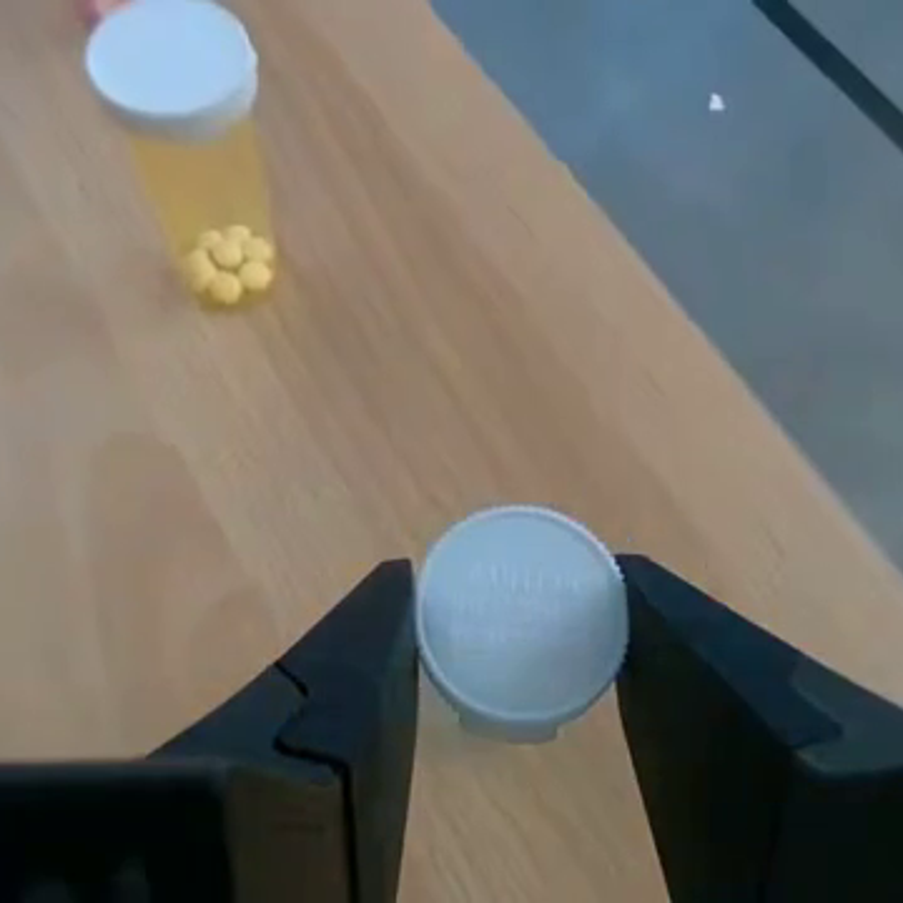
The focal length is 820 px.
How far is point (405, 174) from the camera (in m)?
0.198
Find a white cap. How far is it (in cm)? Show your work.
Position in the image: (517, 588)
Opposite edges: (521, 507), (521, 741)
Apparent span = 741 - 507 = 234 px
Actual span ≈ 2.8 cm
Distance = focal length · actual span / apparent span = 820 · 2.8 / 234 = 9.8 cm
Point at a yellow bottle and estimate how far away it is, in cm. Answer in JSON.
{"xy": [171, 61], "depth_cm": 12.8}
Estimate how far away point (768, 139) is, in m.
1.494
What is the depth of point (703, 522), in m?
0.171
